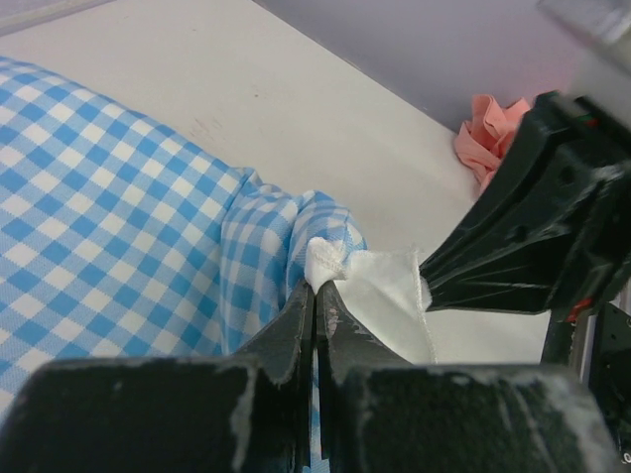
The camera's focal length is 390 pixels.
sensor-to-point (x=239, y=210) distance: 23.8 centimeters
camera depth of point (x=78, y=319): 20.0 centimeters
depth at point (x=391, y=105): 58.6 centimeters
